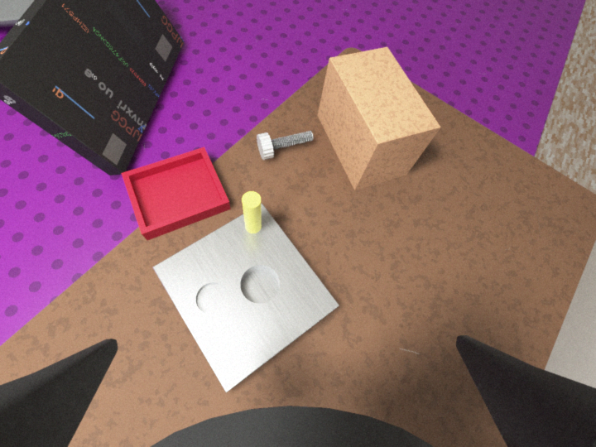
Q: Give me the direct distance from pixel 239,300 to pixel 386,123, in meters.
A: approx. 0.176 metres
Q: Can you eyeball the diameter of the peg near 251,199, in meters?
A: approx. 0.013 metres
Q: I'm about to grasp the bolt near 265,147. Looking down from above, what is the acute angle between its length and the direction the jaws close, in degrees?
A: approx. 19°
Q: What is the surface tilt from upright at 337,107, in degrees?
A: approx. 0°
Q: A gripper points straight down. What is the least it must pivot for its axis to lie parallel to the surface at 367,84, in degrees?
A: approx. 90°
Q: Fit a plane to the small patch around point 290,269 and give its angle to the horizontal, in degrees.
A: approx. 0°
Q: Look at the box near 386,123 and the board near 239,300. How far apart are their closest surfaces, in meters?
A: approx. 0.084 metres
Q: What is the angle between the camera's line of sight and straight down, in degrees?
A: approx. 25°
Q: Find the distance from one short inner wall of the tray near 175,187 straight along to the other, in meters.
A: approx. 0.064 metres
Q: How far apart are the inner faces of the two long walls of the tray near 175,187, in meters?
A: approx. 0.052 metres
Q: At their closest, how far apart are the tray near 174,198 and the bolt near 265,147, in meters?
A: approx. 0.046 metres
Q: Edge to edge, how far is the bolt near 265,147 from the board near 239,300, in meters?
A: approx. 0.048 metres
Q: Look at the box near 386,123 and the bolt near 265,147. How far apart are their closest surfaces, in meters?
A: approx. 0.021 metres
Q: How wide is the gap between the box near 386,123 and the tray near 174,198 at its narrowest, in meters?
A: approx. 0.116 metres
